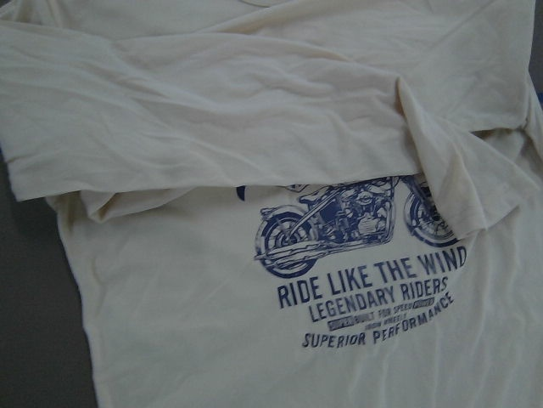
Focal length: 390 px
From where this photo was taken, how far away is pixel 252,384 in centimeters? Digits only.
27.9

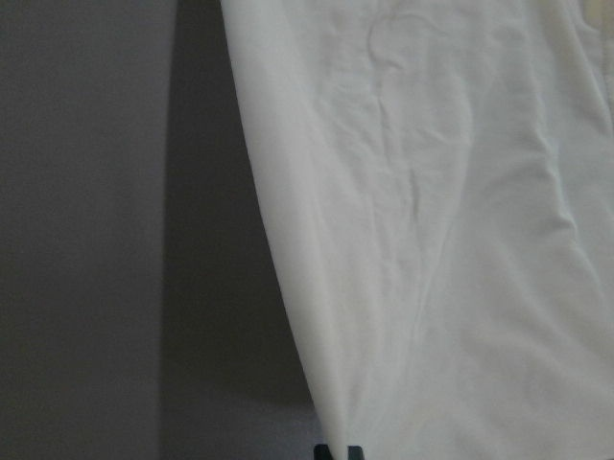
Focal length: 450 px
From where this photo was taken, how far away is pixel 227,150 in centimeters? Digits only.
21.7

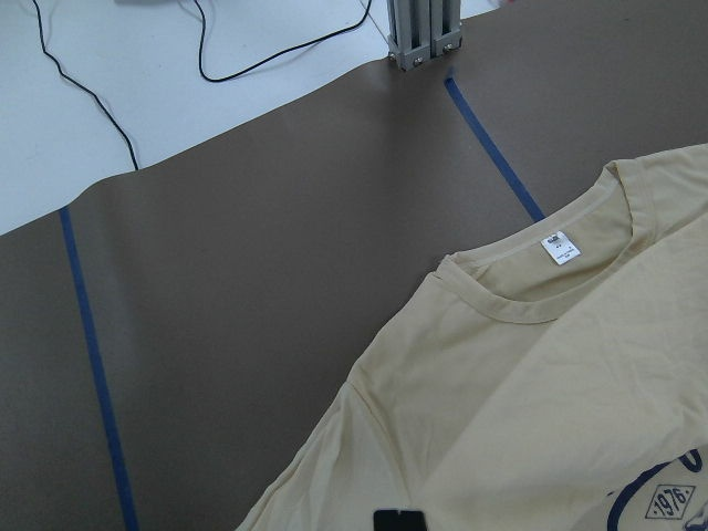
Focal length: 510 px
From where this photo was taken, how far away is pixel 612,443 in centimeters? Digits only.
29.5

